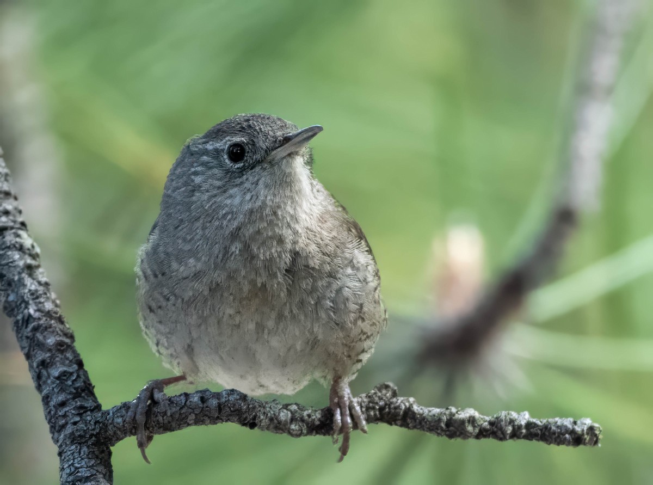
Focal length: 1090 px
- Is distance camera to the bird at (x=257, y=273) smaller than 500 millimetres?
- yes
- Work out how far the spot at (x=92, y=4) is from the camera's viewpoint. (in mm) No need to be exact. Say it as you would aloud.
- three hundred fifty-nine millimetres
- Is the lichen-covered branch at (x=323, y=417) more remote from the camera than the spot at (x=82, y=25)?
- no
